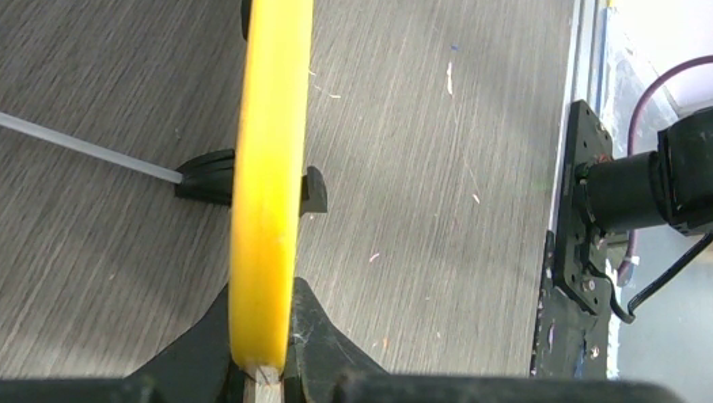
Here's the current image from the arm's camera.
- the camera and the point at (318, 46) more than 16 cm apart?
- yes
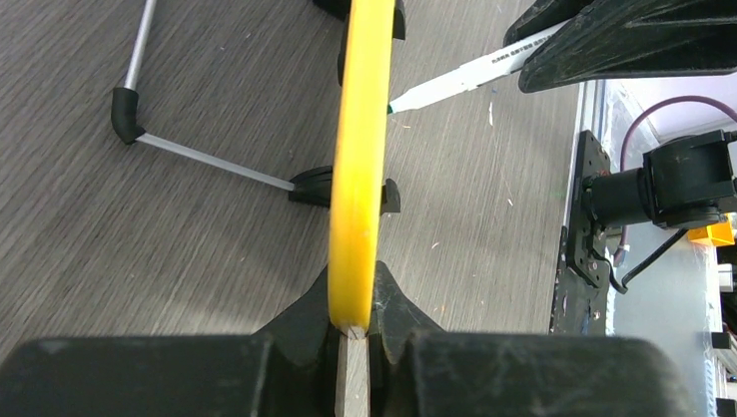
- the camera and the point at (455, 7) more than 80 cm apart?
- no
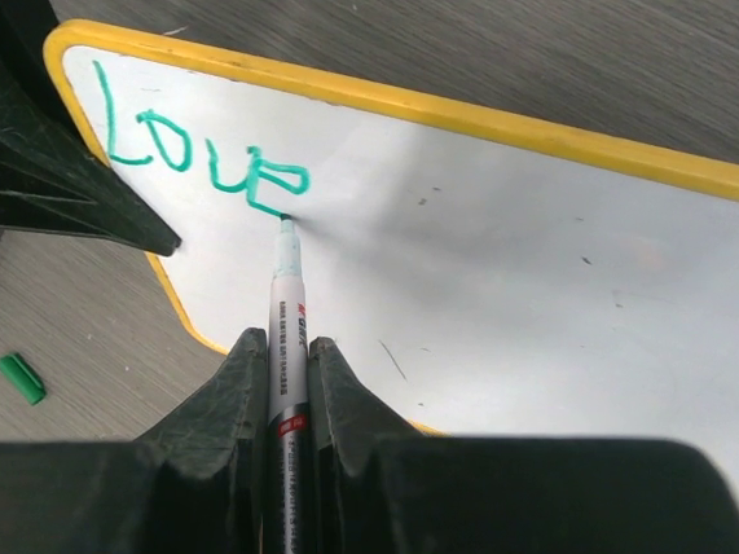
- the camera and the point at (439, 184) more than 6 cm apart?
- yes
